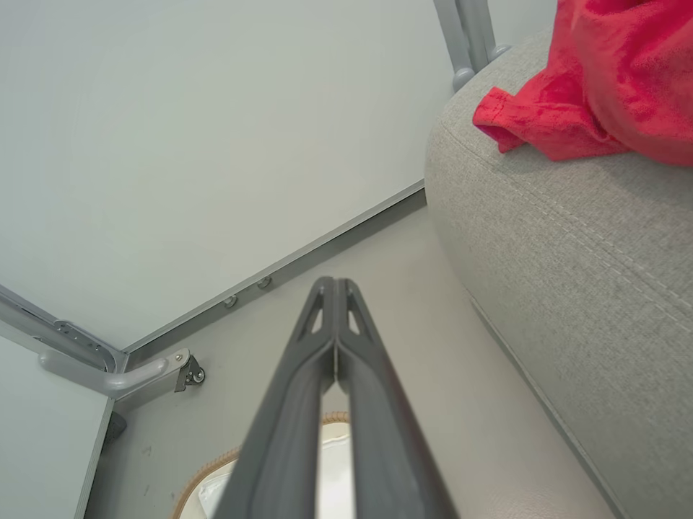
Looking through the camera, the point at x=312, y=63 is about 21.4 inches away.
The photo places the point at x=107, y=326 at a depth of 30.3 inches.
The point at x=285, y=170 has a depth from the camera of 25.2 inches.
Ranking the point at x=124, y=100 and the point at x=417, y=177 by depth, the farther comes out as the point at x=417, y=177.
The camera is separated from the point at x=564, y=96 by 8.8 inches.
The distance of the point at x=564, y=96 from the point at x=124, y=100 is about 22.4 inches.
